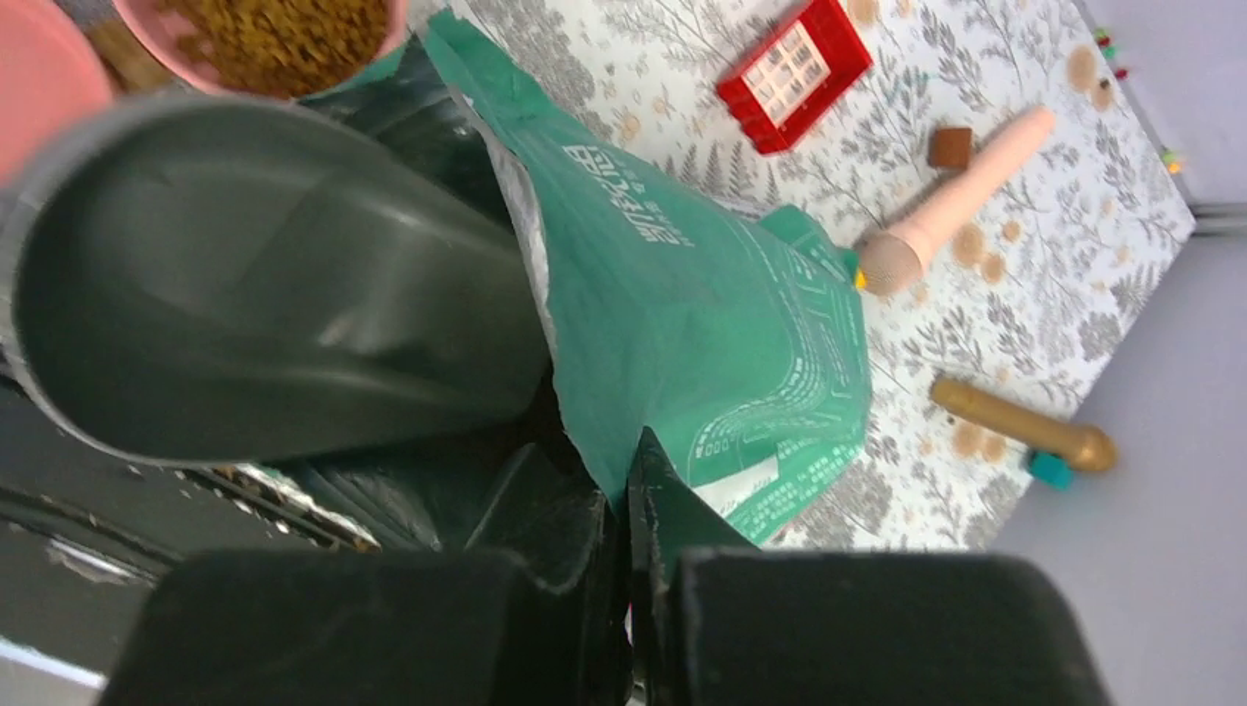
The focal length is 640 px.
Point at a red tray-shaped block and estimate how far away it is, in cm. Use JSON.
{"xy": [803, 66], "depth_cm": 46.9}
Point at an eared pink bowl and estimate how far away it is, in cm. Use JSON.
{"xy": [53, 80], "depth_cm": 29.4}
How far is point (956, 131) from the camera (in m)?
0.507
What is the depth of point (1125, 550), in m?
0.585
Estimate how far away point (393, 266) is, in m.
0.157
